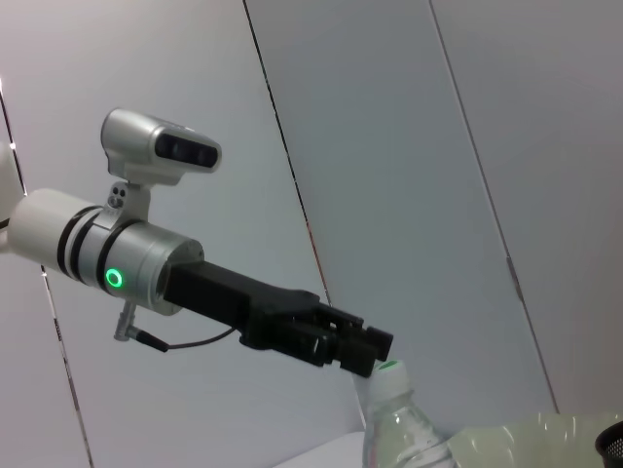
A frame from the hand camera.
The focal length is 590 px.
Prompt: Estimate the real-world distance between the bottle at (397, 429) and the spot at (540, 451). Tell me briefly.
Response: Just about 27.4 cm.

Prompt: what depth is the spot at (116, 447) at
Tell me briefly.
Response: About 80.2 cm from the camera.

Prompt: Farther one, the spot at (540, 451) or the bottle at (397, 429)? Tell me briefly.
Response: Farther: the spot at (540, 451)

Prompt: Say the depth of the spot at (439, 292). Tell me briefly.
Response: 73.8 cm from the camera.

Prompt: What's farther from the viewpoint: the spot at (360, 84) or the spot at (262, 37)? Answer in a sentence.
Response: I'd go with the spot at (262, 37).

